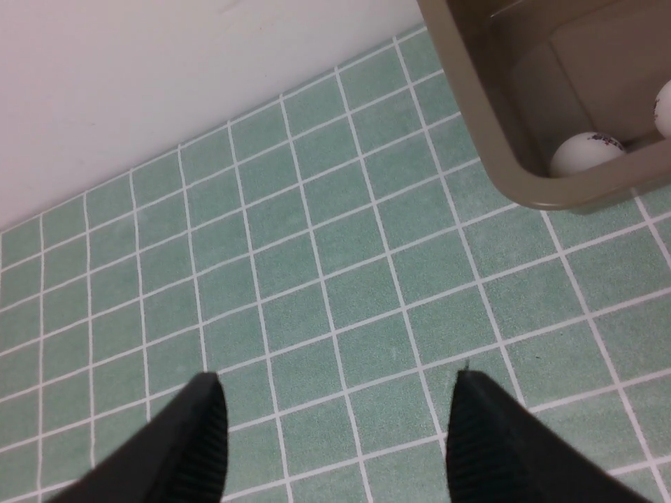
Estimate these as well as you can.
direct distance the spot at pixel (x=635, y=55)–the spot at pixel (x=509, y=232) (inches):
5
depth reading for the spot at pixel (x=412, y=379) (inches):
14
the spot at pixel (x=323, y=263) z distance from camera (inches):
16
